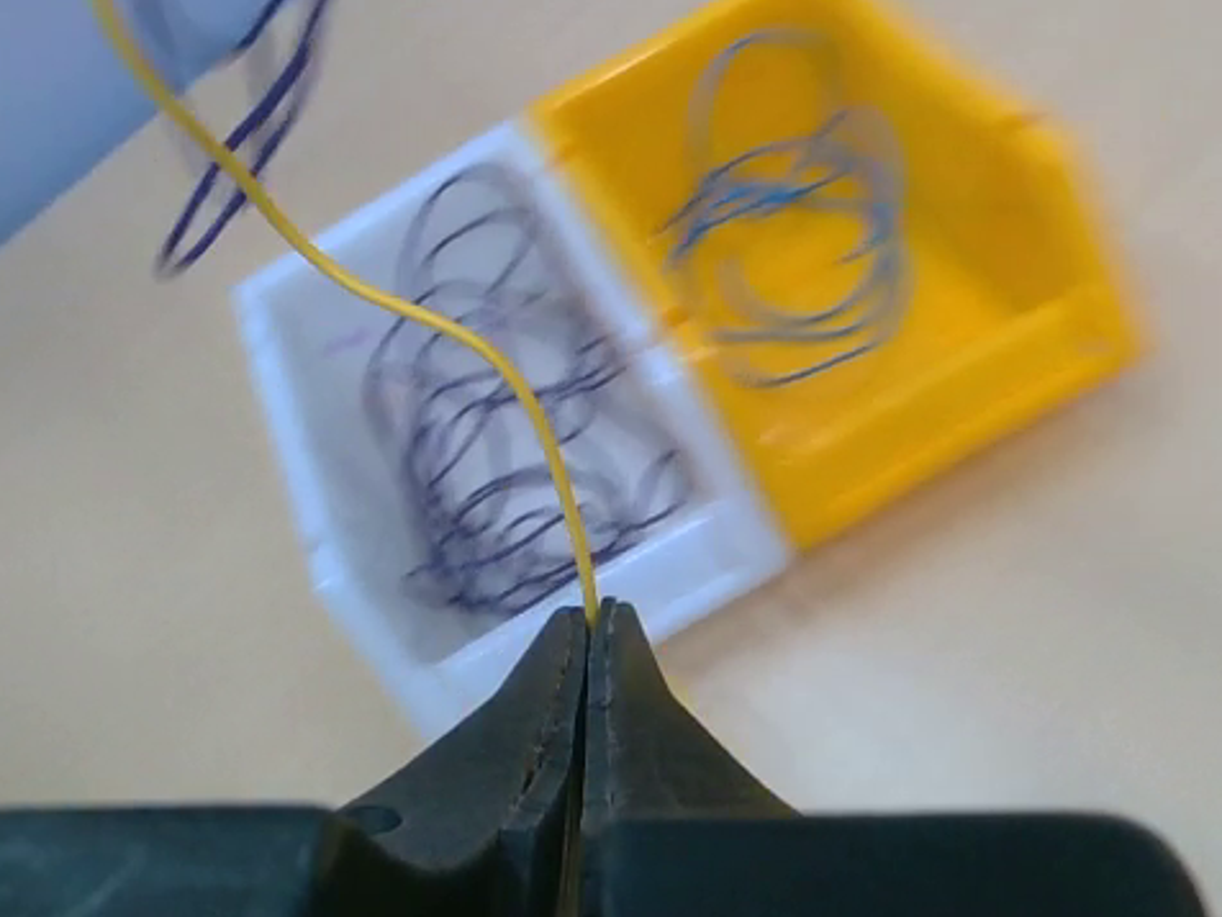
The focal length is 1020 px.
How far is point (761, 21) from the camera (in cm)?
35.3
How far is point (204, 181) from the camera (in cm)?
53.9
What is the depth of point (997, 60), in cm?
39.7
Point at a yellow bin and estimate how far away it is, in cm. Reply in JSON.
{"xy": [1017, 322], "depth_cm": 28.8}
